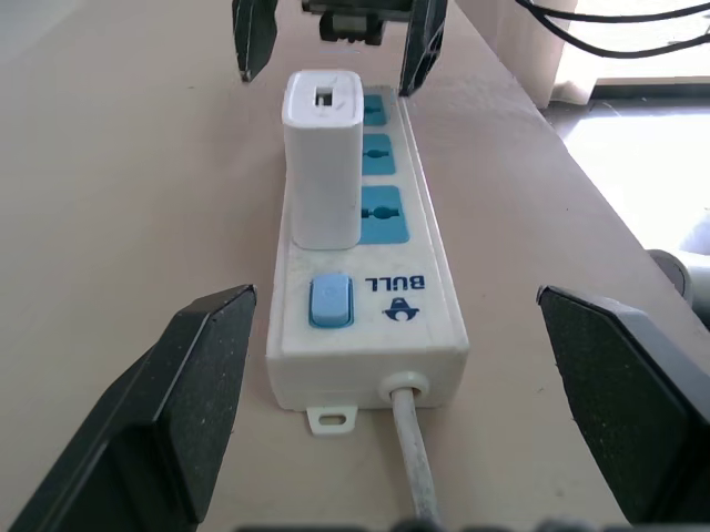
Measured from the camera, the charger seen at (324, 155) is 12.3cm away.
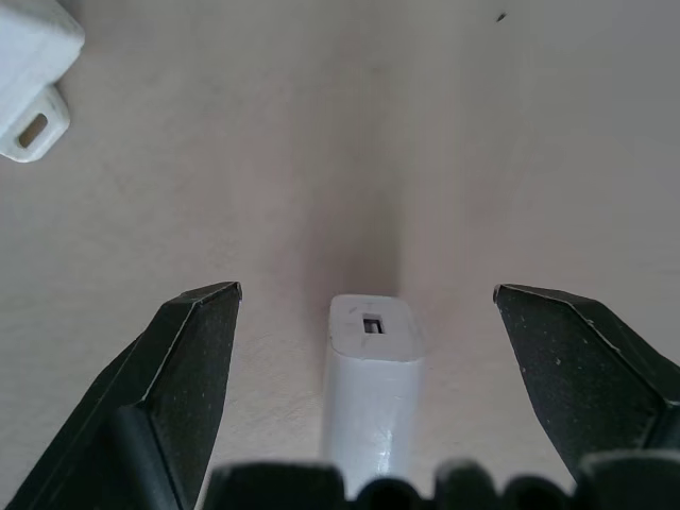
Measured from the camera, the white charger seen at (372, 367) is 9.1cm away.
